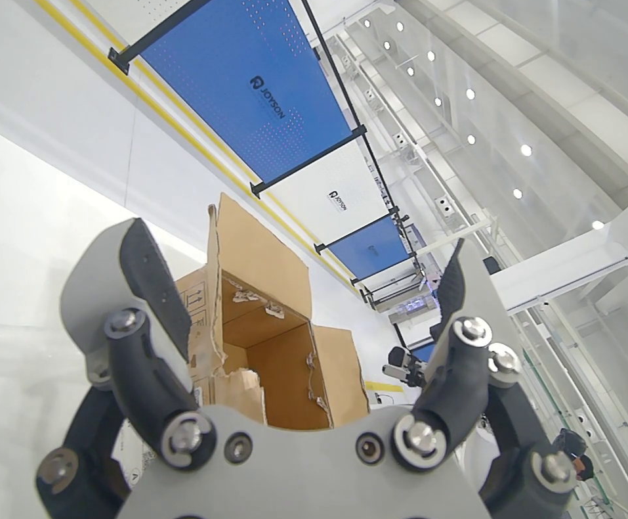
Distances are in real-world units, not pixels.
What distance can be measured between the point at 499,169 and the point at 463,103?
1.754m

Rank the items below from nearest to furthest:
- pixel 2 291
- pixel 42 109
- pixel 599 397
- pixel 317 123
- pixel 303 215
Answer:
pixel 2 291 → pixel 42 109 → pixel 317 123 → pixel 303 215 → pixel 599 397

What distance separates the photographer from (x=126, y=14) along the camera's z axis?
1.597 metres

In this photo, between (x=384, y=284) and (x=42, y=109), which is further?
(x=384, y=284)

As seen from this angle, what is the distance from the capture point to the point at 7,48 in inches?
42.11

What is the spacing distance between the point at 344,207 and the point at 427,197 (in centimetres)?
404.6

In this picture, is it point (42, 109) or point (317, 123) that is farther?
point (317, 123)

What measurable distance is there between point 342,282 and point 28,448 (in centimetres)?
444.1

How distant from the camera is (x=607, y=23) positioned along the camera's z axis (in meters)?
4.548

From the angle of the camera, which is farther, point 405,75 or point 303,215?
point 405,75

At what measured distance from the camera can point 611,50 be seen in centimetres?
484.7

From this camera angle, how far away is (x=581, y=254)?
17.692 ft

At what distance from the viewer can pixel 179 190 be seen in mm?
1814

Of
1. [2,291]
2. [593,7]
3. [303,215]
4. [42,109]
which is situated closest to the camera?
[2,291]

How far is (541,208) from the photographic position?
6.445m

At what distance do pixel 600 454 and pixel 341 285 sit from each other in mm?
6373

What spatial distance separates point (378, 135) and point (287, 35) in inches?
215.91

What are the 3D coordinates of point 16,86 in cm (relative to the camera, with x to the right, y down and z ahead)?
(-116.4, -66.4, 105.7)

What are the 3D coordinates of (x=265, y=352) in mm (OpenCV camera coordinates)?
(-100, 191, 661)

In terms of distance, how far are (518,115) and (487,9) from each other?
8.132 ft

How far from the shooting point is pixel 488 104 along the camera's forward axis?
266.12 inches

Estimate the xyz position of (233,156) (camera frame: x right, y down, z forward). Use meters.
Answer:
(-0.728, -0.937, 2.756)

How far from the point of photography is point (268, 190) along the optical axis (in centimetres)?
303.3
